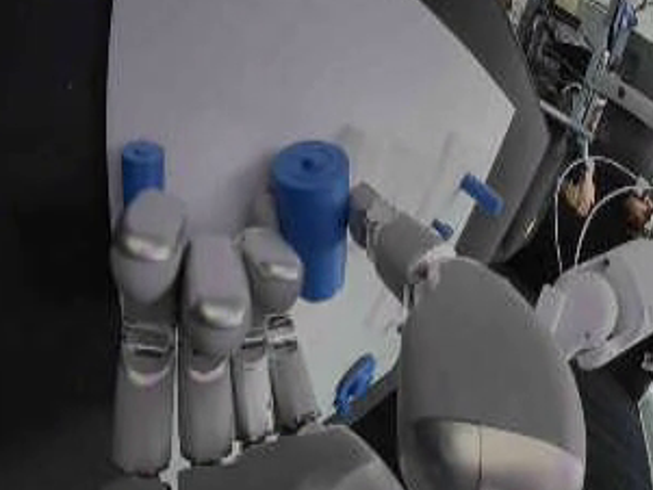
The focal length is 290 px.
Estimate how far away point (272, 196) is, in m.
0.131
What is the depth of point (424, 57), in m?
0.149
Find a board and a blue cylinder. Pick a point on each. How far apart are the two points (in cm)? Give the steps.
Board: pixel (289, 27), depth: about 9.7 cm
Blue cylinder: pixel (317, 217), depth: about 11.6 cm
Difference across the image: about 5.9 cm
Depth difference = 11.6 - 9.7 = 1.9 cm
Distance = sqrt(difference across the image^2 + depth difference^2) = sqrt(5.9^2 + 1.9^2) = 6.2 cm
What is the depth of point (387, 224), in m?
0.106
